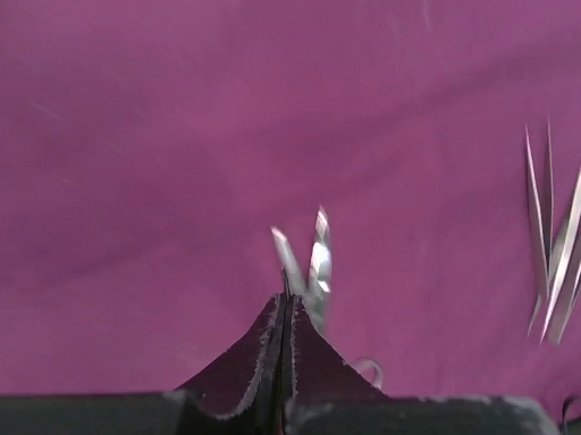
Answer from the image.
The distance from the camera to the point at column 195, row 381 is 0.081 metres.
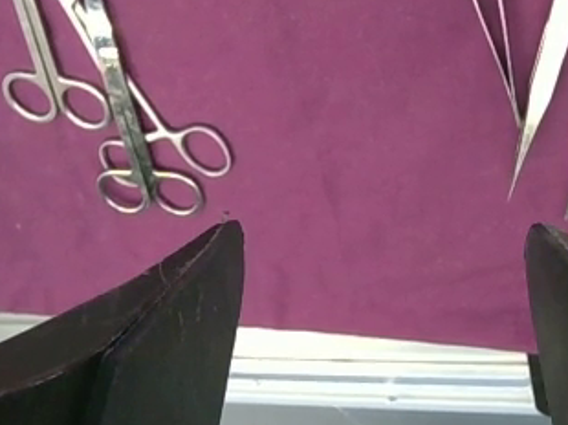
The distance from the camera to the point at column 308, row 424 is 0.480 metres.
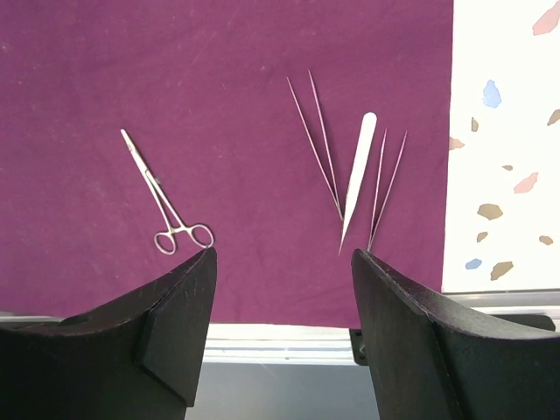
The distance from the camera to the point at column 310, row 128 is 0.283 metres.
